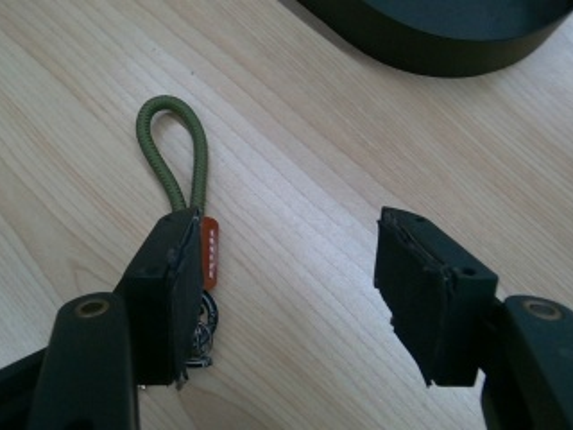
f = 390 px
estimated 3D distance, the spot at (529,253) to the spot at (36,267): 0.233 m
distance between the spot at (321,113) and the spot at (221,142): 0.054 m
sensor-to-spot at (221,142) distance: 0.197 m
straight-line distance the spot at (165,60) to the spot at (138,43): 0.019 m
